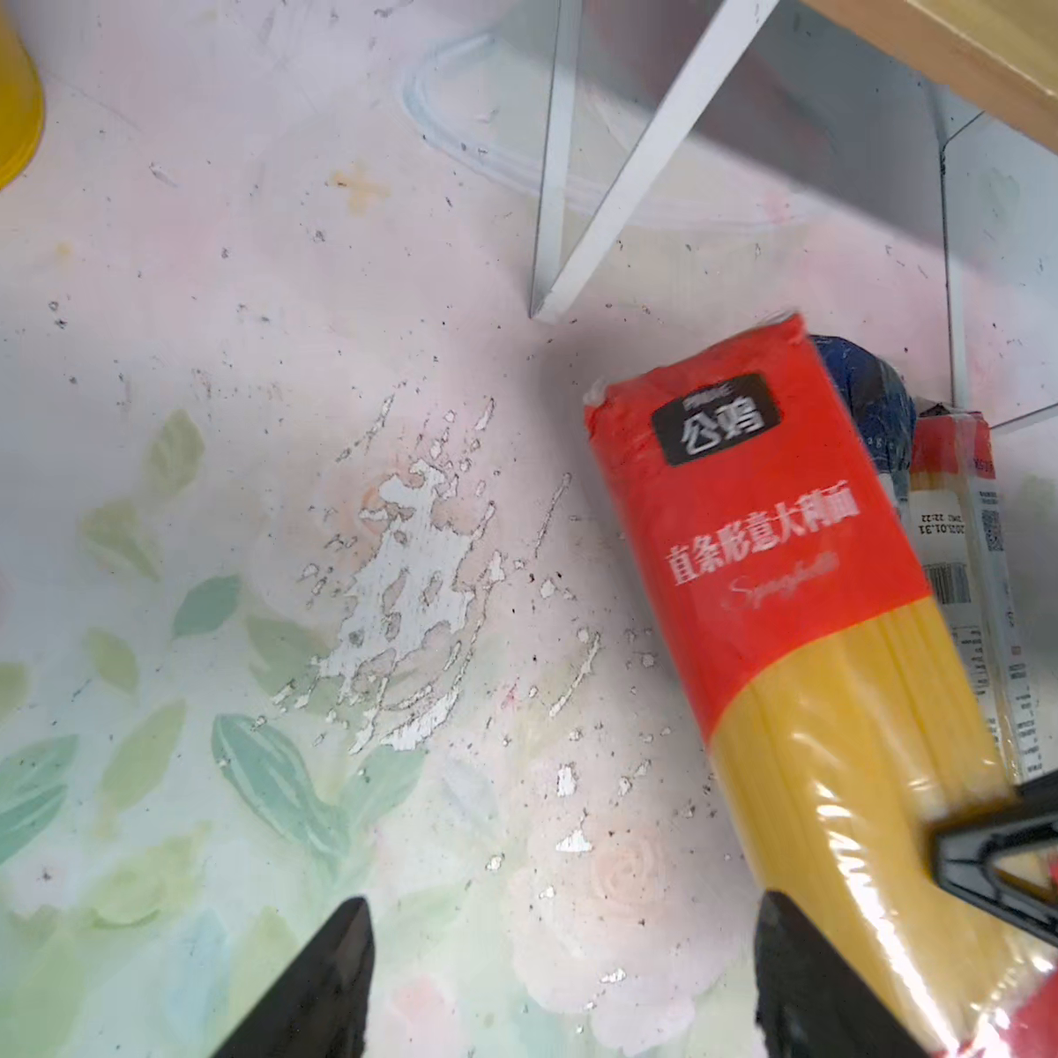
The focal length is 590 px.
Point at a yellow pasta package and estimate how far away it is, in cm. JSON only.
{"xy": [850, 747], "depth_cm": 17.4}
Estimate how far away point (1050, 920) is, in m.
0.16
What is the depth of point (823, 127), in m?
0.37
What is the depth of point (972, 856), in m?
0.16
